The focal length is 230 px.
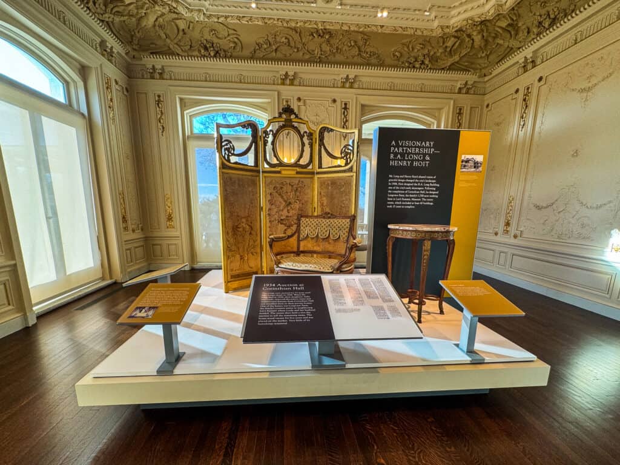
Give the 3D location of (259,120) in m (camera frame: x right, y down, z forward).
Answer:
(-1.16, -2.57, 5.24)

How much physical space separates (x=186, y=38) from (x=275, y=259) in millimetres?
4518

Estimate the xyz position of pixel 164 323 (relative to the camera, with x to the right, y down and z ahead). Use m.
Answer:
(-0.86, 0.54, 1.36)

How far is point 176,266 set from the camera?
2201 mm

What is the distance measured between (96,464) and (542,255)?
5789mm

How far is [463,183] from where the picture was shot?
272 centimetres

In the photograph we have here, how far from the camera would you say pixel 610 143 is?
3104 mm

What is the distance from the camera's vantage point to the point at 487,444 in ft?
4.54

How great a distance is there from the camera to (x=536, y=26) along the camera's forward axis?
12.3 ft

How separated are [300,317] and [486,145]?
288 cm

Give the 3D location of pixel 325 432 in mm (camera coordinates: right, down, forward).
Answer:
(97, 1259, 1438)

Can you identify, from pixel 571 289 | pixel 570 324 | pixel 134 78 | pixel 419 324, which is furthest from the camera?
pixel 134 78

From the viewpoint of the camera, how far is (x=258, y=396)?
5.05 feet

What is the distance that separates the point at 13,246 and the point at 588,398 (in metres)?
5.55

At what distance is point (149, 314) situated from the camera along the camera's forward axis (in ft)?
4.67

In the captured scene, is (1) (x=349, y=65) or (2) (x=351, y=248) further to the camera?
(1) (x=349, y=65)

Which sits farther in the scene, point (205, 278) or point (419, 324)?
point (205, 278)

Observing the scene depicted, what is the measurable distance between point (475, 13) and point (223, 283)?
588 cm

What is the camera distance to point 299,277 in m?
1.83

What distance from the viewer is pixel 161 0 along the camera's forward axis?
3.51 metres

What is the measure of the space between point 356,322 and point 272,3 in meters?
4.82

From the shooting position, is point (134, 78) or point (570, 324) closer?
point (570, 324)

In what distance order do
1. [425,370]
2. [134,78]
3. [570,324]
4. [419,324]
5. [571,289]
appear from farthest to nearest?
[134,78]
[571,289]
[570,324]
[419,324]
[425,370]
